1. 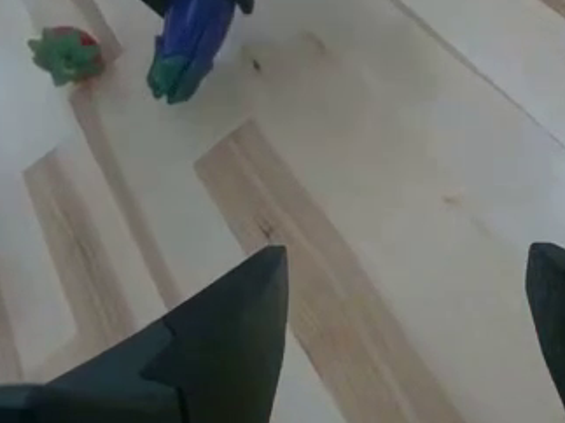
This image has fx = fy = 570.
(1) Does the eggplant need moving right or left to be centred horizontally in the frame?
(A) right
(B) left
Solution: (A) right
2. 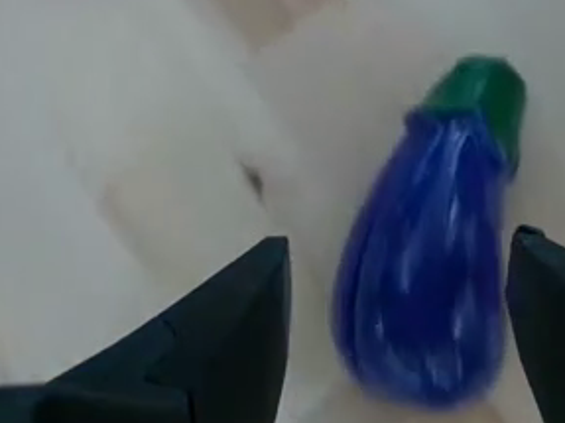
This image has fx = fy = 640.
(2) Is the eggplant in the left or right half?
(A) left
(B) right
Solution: (B) right
